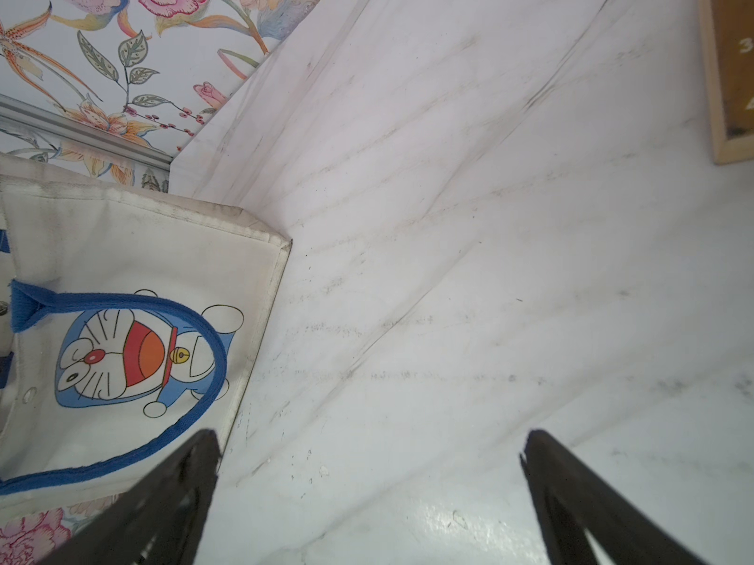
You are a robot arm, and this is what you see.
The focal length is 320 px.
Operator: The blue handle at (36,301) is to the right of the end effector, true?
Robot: No
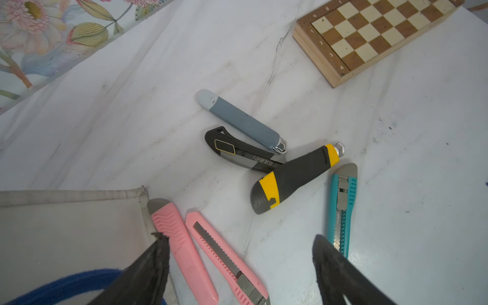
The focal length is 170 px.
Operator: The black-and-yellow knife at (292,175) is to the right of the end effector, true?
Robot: Yes
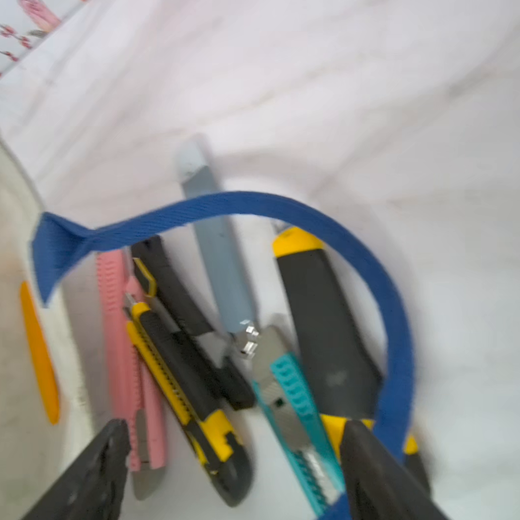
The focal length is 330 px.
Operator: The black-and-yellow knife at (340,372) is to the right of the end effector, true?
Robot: Yes
